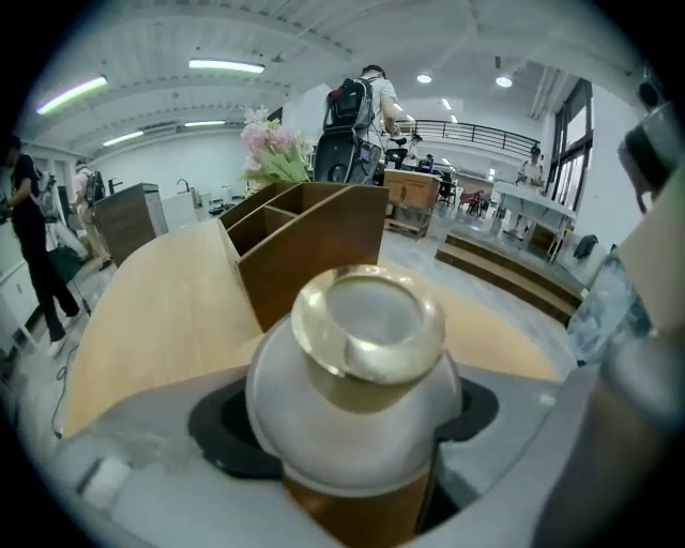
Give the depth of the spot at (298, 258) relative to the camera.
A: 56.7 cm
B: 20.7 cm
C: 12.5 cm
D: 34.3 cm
C: 12.5 cm
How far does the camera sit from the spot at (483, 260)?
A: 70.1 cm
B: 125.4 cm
B: 125.4 cm
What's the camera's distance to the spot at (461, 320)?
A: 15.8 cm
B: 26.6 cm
A: 15.8 cm
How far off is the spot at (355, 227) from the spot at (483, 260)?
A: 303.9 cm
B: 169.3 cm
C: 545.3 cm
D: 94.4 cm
B: 169.3 cm
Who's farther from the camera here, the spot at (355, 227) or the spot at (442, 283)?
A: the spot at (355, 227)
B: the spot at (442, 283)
B: the spot at (442, 283)
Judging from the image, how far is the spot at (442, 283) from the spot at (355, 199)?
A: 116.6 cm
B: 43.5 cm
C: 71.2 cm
A: 116.6 cm
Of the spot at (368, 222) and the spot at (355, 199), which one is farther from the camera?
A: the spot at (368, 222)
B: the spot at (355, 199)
A: the spot at (368, 222)
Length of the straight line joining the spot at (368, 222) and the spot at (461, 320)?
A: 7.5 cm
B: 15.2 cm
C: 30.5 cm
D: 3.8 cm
B: 15.2 cm
